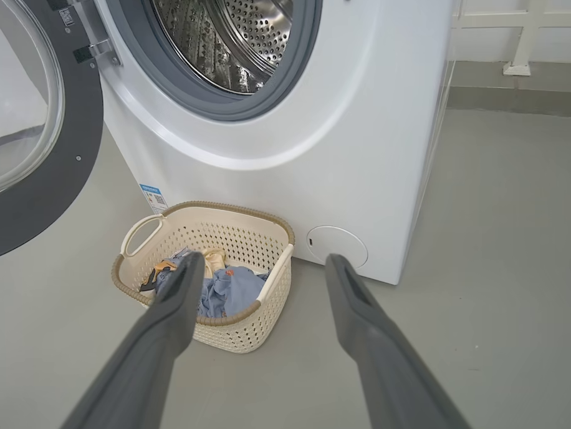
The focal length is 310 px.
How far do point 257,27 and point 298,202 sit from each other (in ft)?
1.332

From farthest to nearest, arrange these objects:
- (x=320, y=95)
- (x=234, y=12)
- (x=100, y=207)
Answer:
1. (x=100, y=207)
2. (x=234, y=12)
3. (x=320, y=95)

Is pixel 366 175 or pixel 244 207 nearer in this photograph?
pixel 366 175

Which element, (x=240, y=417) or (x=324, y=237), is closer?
(x=240, y=417)

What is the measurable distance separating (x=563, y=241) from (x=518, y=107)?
533 mm

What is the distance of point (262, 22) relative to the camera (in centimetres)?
64.7

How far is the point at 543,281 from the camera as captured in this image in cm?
53.7

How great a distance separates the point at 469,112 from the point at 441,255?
60.9cm

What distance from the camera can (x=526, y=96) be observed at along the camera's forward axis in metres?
0.921

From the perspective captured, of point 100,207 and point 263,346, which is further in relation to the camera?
point 100,207

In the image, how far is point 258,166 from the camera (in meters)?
0.491

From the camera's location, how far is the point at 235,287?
47.3 cm

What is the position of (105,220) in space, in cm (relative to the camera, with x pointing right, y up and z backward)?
(-49.0, -1.5, -80.3)

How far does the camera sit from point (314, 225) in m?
0.522

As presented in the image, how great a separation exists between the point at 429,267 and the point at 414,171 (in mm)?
269

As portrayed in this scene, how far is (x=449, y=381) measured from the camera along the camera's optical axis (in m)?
0.440

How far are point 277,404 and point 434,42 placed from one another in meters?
0.467

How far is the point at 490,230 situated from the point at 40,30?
813 millimetres

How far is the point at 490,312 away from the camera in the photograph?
0.507m

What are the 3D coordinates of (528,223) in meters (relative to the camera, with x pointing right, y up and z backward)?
(0.466, -0.016, -0.635)

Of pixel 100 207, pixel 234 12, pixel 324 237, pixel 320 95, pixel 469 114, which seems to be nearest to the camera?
pixel 320 95

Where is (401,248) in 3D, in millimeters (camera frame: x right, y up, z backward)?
(168, -49, -473)

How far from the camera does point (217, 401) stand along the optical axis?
444mm
